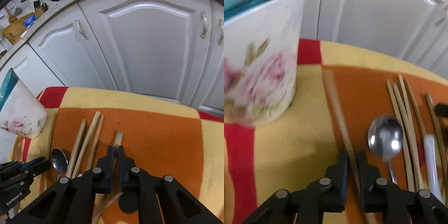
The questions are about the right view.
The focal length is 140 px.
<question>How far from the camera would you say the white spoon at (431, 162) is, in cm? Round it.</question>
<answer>12</answer>
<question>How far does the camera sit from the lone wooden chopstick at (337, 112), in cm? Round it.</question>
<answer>14</answer>
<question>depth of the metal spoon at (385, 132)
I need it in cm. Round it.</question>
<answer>12</answer>
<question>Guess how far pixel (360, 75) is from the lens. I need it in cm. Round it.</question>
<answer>17</answer>
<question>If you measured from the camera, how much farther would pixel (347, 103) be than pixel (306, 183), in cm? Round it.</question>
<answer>4</answer>
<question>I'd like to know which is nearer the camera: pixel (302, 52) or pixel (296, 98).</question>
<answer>pixel (296, 98)</answer>
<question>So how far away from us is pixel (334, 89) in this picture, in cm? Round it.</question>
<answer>16</answer>
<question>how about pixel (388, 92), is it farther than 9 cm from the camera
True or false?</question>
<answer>True</answer>
